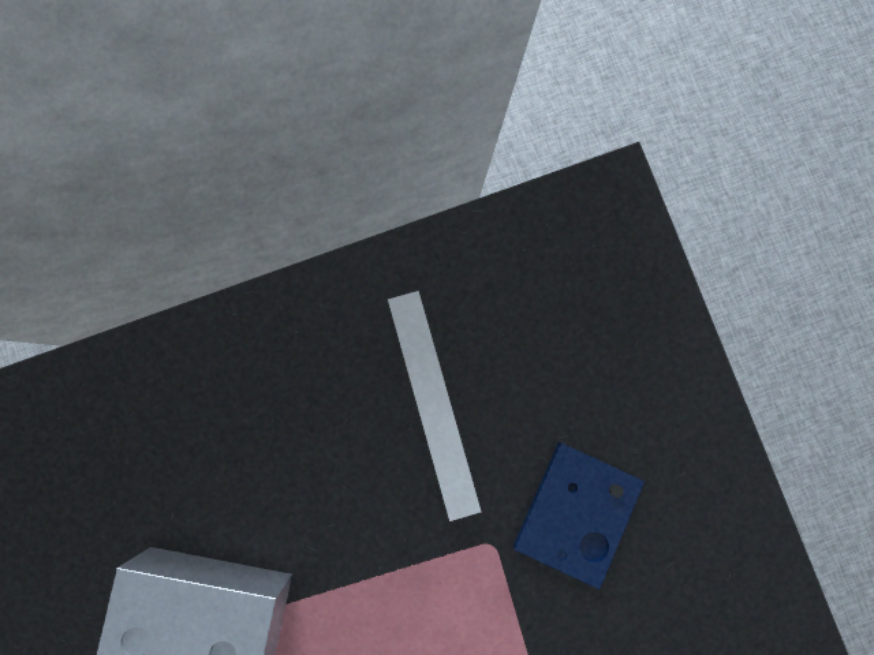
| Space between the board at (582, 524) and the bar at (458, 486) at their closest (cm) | 4.0 |
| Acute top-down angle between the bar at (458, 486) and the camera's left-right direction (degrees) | 74 |
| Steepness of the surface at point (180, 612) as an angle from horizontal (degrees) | 0 |
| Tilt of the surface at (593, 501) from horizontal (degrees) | 0 |
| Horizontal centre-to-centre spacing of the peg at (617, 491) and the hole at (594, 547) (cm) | 5.1 |
